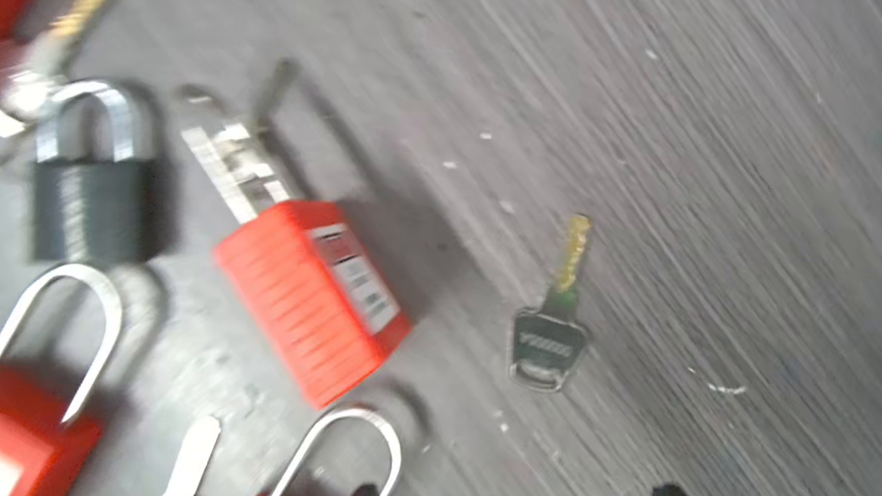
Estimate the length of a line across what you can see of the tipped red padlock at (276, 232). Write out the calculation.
Physical size ≈ 3.0 cm
Edges: (222, 267), (324, 202)
Apparent size = √((324 - 222)² + (267 - 202)²) = 121 px
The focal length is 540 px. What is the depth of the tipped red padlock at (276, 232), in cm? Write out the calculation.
Distance from the camera = focal length · physical size / apparent size = 540 · 3.0 / 121 = 13.4 cm
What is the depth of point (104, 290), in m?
0.159
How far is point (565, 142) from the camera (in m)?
0.173
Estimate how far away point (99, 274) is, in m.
0.161
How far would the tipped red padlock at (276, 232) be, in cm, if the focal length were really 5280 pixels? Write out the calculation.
Distance from the camera = focal length · physical size / apparent size = 5280 · 3.0 / 121 = 130.9 cm
